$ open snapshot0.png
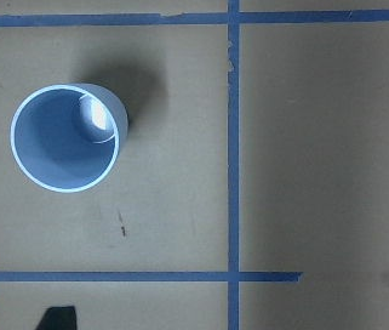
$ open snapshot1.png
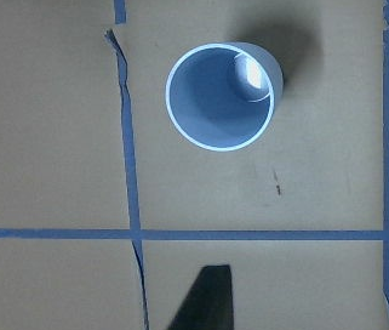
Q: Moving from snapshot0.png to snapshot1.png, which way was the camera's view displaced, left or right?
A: left
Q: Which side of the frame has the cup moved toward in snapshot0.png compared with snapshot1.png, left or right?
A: left
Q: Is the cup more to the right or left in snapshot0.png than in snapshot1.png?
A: left
